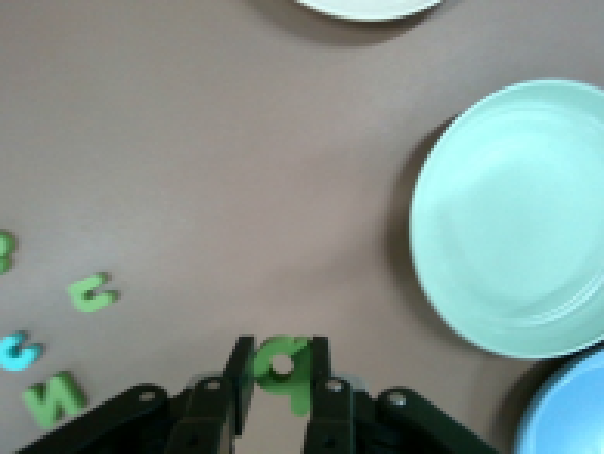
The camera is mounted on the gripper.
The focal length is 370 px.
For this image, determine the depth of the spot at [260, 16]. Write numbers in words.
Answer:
ten inches
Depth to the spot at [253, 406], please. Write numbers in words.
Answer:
eleven inches
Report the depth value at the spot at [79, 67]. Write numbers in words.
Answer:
ten inches
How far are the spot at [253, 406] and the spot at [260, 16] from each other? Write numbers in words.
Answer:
eleven inches
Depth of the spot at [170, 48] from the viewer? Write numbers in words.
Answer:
ten inches
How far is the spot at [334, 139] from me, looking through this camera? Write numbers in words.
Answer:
eleven inches
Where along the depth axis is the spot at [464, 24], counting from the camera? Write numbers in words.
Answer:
eleven inches
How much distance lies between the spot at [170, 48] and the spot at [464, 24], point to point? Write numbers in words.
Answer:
eight inches
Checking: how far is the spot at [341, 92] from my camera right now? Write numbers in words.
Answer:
ten inches
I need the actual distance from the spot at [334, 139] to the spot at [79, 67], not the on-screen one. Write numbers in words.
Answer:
seven inches
